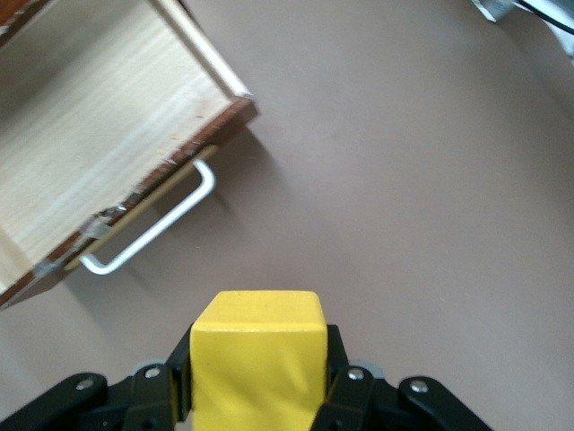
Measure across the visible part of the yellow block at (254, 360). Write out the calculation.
Actual size ~ 4.6 cm
Edge pixels: (191, 360), (326, 360)
Apparent size = 326 - 191 = 135 px
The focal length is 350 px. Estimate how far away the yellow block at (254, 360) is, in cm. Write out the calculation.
Depth = focal length * actual size / apparent size = 350 * 4.6 / 135 = 11.9 cm
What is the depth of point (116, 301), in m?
0.511
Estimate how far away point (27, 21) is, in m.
0.305
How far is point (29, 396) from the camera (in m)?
0.523
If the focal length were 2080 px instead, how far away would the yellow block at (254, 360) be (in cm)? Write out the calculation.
Depth = focal length * actual size / apparent size = 2080 * 4.6 / 135 = 70.9 cm
